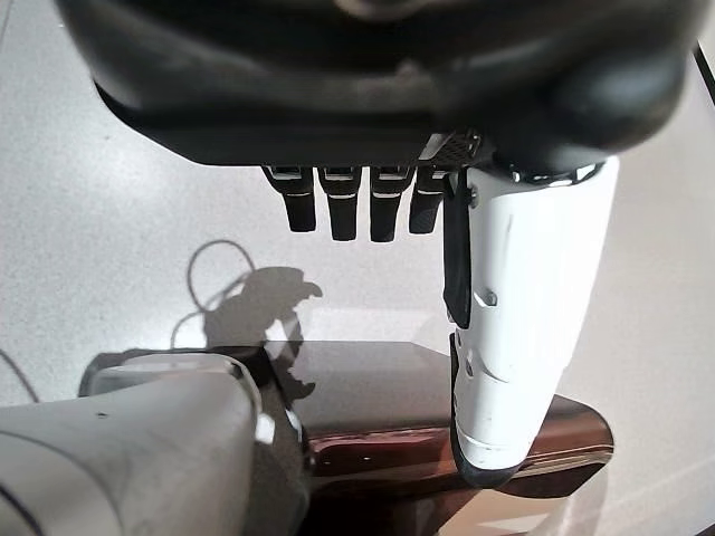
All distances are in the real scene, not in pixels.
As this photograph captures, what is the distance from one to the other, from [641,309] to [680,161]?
0.573 meters

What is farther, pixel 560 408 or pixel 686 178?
pixel 686 178

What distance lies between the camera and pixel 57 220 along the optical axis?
0.514 metres

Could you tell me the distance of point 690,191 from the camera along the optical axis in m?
1.109

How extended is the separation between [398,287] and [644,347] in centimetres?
66.4

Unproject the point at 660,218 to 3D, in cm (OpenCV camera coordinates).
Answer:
(83.1, -13.1, 102.0)

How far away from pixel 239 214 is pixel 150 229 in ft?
0.434

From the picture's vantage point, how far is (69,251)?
51.0 cm

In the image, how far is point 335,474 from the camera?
0.695ft

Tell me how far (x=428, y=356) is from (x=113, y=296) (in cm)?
51.2

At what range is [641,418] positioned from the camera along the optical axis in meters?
0.827

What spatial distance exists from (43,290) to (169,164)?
24.9 cm

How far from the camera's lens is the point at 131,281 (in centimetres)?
52.9

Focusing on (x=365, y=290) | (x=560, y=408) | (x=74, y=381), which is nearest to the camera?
(x=560, y=408)

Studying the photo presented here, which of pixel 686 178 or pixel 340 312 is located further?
pixel 686 178

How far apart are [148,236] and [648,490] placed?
3.660 feet

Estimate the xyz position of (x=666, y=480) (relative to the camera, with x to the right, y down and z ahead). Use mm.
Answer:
(676, 487, 812)

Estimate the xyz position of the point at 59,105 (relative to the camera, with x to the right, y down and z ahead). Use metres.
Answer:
(-0.466, -0.242, 0.549)

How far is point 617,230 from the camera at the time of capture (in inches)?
37.04

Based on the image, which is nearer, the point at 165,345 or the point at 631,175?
the point at 165,345

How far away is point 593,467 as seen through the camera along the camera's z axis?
0.305m

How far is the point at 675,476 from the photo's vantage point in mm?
823

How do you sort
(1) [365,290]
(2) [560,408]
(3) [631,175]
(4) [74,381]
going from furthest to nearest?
(3) [631,175], (1) [365,290], (4) [74,381], (2) [560,408]
